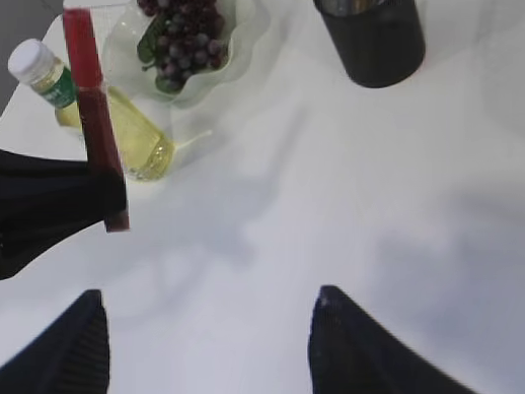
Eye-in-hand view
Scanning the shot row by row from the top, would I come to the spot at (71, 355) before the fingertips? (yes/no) no
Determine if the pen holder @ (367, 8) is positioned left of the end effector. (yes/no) no
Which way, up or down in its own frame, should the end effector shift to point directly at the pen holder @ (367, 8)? up
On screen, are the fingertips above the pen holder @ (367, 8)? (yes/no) no
